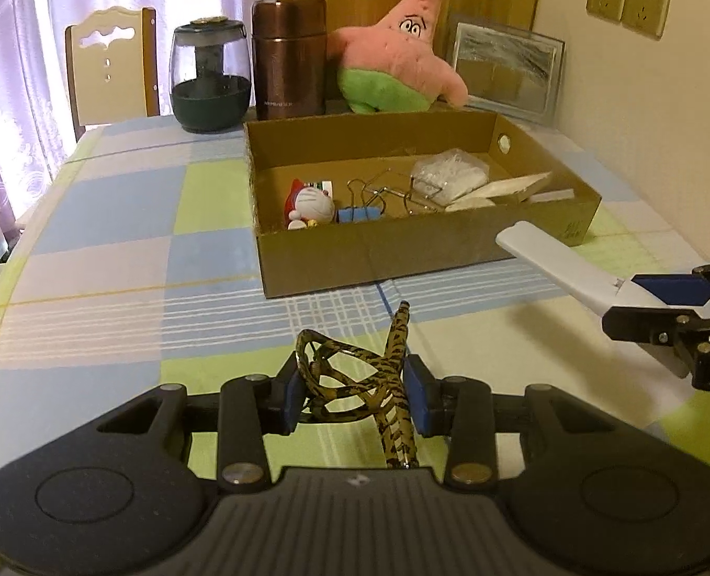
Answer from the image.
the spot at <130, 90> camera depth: 93.4 cm
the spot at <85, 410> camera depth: 21.4 cm
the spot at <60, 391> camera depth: 21.9 cm
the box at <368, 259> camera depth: 30.1 cm
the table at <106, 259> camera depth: 31.6 cm
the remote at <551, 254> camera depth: 21.0 cm
